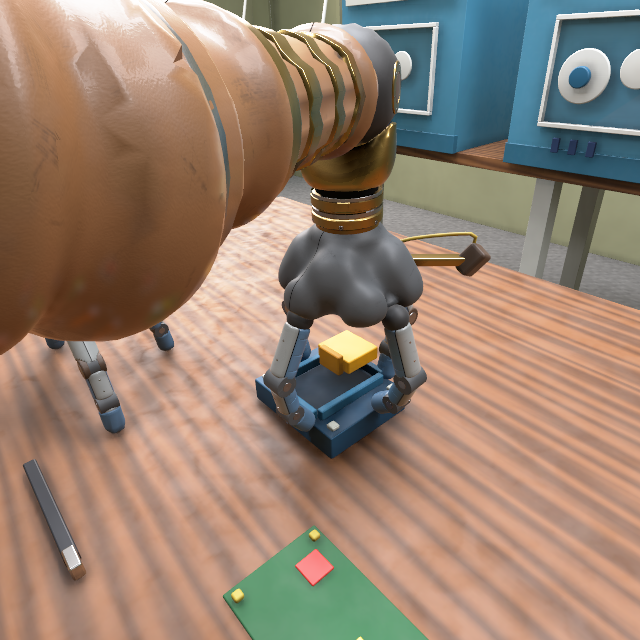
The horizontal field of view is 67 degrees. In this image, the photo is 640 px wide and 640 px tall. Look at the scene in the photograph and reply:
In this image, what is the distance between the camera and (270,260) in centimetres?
90.6

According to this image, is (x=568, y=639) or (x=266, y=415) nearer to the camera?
(x=568, y=639)

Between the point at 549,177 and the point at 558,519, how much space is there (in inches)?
52.04

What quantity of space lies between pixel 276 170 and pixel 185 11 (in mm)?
52

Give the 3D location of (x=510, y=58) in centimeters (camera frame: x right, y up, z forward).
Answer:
(66.9, 91.9, 168.3)

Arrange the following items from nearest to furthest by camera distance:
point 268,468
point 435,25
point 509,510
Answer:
point 509,510
point 268,468
point 435,25

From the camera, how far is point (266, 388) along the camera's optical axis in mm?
528

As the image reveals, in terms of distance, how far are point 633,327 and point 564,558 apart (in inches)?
16.22

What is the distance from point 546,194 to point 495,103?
45.0 cm

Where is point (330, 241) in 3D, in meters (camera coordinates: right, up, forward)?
(0.008, 0.063, 0.386)

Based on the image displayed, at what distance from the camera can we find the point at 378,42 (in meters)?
0.320

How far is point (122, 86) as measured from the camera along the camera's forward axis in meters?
0.083

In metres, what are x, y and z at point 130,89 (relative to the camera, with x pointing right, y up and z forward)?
(-0.033, 0.041, 0.084)

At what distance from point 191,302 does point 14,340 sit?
699mm

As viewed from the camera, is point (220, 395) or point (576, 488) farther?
point (220, 395)

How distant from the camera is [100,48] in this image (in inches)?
3.22

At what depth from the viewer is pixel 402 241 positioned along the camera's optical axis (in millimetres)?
410

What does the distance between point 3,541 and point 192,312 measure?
1.300 feet

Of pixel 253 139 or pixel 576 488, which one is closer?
pixel 253 139

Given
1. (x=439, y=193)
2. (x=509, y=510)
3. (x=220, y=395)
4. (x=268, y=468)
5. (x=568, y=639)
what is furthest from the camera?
(x=439, y=193)

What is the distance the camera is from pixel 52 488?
1.483ft

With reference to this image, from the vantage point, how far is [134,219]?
0.091 metres

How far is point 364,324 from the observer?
38.4cm
